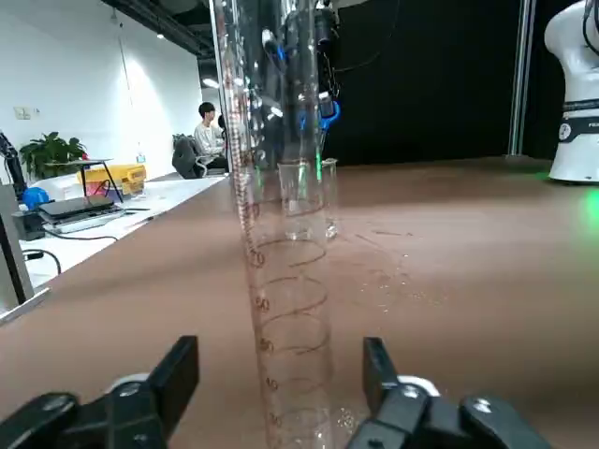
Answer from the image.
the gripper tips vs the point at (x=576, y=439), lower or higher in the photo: Higher.
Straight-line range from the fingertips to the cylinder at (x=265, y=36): 5 inches.
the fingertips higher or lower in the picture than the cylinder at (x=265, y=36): Lower.
